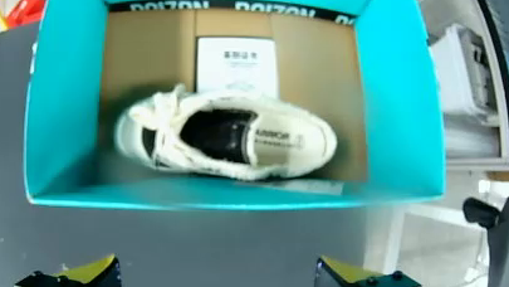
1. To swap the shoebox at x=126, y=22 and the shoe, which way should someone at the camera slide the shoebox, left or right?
right
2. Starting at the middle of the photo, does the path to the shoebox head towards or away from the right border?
away from
